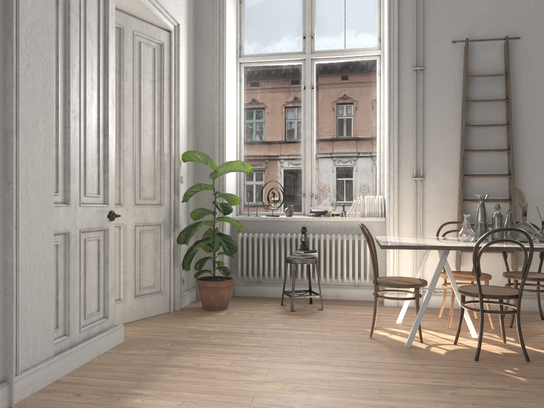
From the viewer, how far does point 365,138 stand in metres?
5.59

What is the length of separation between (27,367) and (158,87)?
113 inches

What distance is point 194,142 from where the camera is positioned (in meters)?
5.40

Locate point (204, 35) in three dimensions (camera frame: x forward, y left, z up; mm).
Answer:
(5404, 771, 1975)

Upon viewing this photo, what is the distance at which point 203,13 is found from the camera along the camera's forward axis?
17.7ft

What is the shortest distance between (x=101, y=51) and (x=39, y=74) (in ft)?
2.78

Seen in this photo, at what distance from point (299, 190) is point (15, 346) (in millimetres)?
3739

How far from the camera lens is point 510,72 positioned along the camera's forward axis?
4833mm

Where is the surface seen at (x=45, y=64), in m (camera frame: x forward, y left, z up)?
(2.81, 1.35, 0.86)

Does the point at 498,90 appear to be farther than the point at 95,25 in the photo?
Yes

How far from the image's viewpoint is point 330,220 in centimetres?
535

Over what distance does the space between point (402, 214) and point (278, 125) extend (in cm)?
186

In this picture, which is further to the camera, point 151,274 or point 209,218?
point 209,218

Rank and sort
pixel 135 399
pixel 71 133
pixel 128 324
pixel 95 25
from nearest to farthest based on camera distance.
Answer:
pixel 135 399 → pixel 71 133 → pixel 95 25 → pixel 128 324

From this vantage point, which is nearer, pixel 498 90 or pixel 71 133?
pixel 71 133

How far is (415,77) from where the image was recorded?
16.3ft

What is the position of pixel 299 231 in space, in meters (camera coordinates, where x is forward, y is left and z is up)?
(5.49, -0.32, -0.27)

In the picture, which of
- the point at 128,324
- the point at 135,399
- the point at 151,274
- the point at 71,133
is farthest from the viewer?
the point at 151,274

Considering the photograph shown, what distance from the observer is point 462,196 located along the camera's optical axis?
4811mm

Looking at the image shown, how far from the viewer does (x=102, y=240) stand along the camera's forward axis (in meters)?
3.51

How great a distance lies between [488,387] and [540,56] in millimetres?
3590

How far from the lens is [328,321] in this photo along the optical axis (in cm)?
434

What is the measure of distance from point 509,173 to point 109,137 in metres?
3.86
